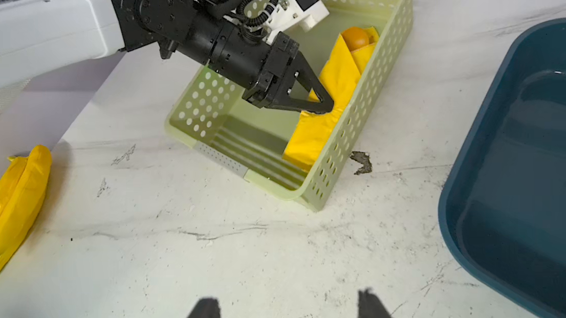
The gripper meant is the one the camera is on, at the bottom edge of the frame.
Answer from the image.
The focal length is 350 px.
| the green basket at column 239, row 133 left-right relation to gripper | left |
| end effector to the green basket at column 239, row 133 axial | 35.5 centimetres |
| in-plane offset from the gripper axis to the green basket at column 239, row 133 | 5.5 centimetres to the left / 14.8 centimetres down |
